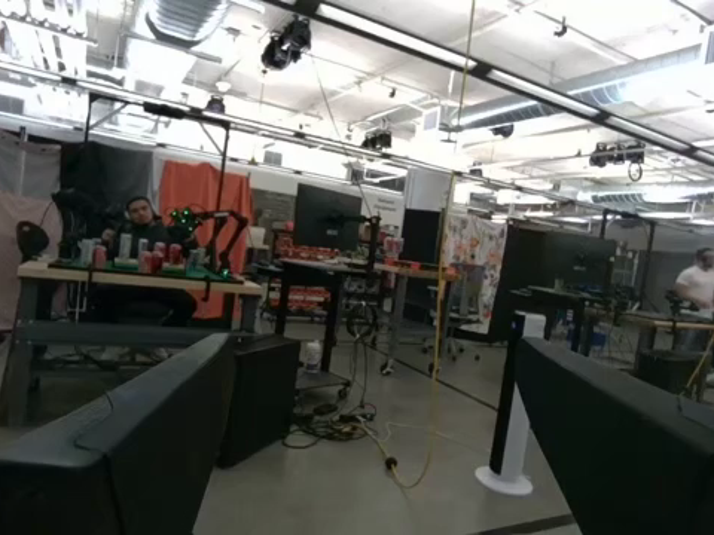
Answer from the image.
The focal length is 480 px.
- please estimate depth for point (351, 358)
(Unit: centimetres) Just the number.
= 396
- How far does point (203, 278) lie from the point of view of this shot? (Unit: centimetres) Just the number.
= 190
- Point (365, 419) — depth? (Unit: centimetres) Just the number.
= 278
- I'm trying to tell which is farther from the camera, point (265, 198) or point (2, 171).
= point (265, 198)
